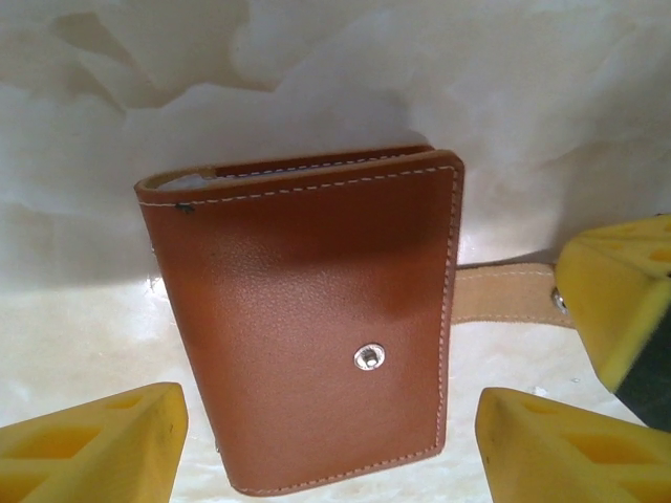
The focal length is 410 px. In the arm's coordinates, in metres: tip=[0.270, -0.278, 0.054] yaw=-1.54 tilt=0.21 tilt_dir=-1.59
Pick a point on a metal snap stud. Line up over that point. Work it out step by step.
Metal snap stud: at (368, 357)
Going straight down, the gripper lands at: (317, 352)
Offset right in the image ~ 0.014 m
Offset up in the image ~ -0.003 m
Image right, in the arm's axes = (cos(yaw), sin(yaw)) = (cos(-1.54), sin(-1.54)) = (0.031, -1.000)
Image up, in the arm's axes = (-sin(yaw), cos(yaw)) = (1.000, 0.031)
Move = offset right * image right + offset up * image up = 0.014 * (0.031, -1.000) + (-0.003) * (1.000, 0.031) = (-0.003, -0.014) m
Goal = tip + move = (0.270, -0.278) + (-0.003, -0.014) = (0.267, -0.292) m
Length of the move = sqrt((-0.003)**2 + (-0.014)**2) = 0.014 m
Lined up before moving (within 0.02 m)? 0.014 < 0.02, so yes
